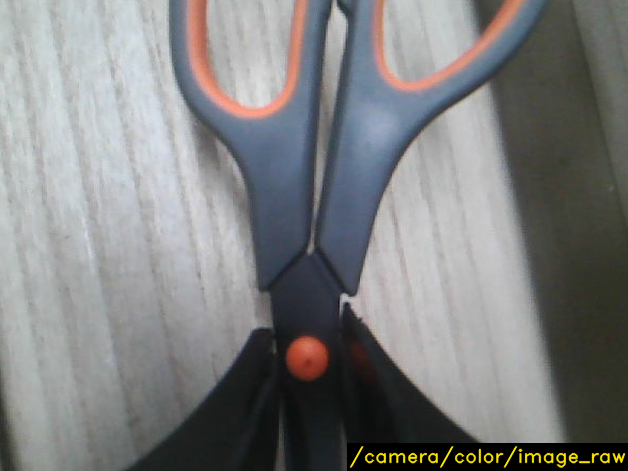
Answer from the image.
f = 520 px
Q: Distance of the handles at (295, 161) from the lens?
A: 0.105 m
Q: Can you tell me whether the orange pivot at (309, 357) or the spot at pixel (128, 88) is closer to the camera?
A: the orange pivot at (309, 357)
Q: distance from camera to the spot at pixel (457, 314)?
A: 0.180 m
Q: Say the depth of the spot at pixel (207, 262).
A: 0.154 m
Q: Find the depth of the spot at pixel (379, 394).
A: 0.085 m
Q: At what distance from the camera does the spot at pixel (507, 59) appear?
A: 0.101 m
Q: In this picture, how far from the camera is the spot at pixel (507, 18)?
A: 0.100 m
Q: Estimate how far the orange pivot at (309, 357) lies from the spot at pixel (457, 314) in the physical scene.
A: 0.089 m
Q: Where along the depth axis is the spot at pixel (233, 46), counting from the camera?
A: 0.159 m
